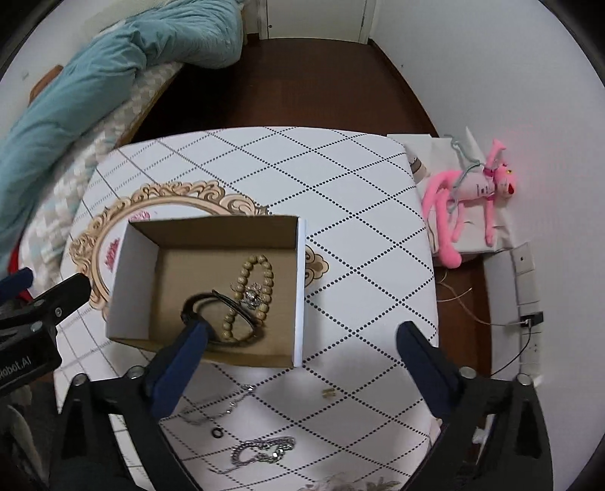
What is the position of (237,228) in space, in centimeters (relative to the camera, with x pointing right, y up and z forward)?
(-5.9, 2.6, 20.9)

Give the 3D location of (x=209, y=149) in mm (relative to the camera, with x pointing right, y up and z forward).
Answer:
(-135, 158, 301)

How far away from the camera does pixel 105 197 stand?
0.901 feet

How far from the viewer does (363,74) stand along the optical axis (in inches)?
43.49

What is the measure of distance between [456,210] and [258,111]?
927 millimetres

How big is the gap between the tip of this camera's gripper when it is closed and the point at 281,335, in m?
0.10

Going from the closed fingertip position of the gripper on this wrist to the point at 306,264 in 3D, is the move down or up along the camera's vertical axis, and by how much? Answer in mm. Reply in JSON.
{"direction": "up", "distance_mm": 29}

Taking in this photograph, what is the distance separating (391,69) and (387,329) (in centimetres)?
167.7

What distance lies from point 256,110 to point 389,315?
42.34 inches

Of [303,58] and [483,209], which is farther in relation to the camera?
[303,58]

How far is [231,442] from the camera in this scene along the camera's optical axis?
184 millimetres

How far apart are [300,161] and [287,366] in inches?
9.85

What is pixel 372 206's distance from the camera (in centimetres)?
27.6

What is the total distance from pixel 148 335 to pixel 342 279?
9.05 inches

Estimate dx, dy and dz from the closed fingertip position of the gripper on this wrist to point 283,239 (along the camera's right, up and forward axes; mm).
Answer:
(-19, 54, 100)

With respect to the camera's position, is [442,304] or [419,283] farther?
[442,304]

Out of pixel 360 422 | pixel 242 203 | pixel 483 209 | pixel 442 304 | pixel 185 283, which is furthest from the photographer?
pixel 442 304

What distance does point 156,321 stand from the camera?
0.726 feet

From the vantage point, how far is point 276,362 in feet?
0.57

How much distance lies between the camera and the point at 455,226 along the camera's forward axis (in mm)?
546

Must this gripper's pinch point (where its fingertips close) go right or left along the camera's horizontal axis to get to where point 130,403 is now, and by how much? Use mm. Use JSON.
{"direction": "left", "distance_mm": 55}

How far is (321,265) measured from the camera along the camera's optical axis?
0.821 ft

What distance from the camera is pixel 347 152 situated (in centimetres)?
30.4

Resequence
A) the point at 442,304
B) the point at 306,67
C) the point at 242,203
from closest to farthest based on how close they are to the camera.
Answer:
the point at 242,203 → the point at 442,304 → the point at 306,67

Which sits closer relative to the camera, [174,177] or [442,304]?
[174,177]

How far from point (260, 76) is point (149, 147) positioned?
1138 millimetres

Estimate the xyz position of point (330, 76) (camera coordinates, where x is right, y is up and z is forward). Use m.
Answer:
(0.173, 1.059, 1.068)
